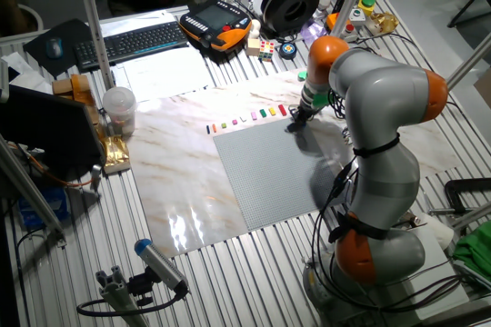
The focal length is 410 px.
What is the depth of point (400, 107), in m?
0.860
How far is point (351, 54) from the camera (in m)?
1.059
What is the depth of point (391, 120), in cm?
87.3
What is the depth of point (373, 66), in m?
1.004
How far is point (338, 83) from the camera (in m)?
1.066
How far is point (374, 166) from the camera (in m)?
0.922
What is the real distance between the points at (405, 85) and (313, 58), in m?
0.430
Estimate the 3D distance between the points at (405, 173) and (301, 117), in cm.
68.3
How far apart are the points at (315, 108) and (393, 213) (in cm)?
61.3
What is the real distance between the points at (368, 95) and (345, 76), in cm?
19.4
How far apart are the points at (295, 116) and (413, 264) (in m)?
0.710
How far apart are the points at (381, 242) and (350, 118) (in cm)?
29.3
